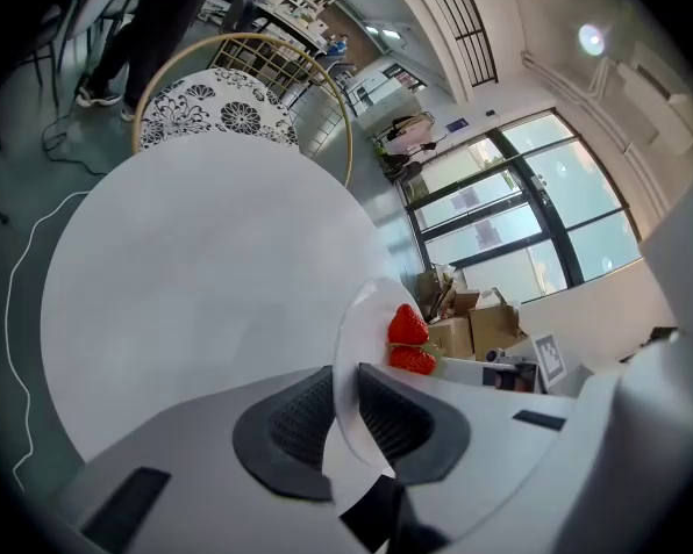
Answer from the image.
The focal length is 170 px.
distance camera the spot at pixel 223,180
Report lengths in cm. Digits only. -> 15.3
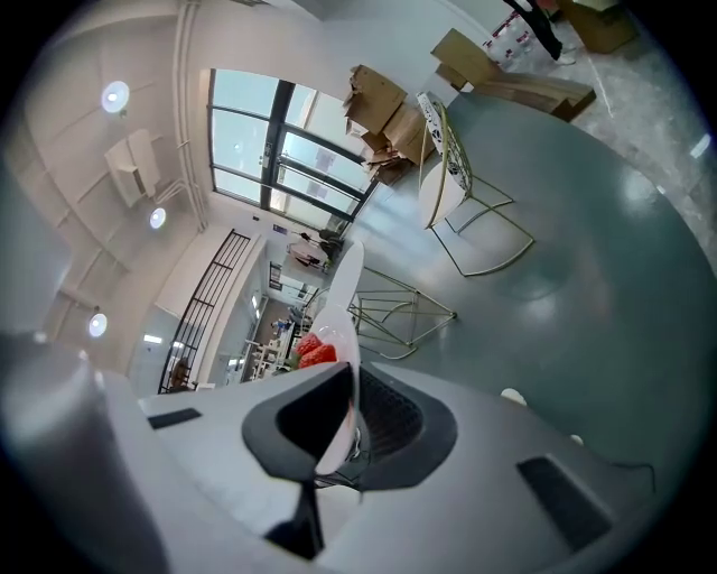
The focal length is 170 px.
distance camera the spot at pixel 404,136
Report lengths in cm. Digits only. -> 170.3
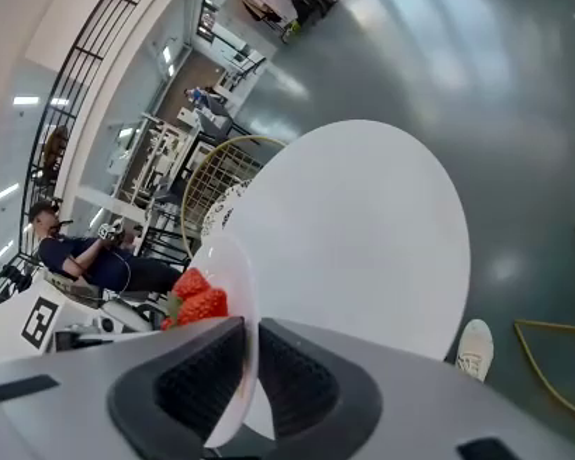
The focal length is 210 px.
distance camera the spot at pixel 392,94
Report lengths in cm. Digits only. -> 114.3
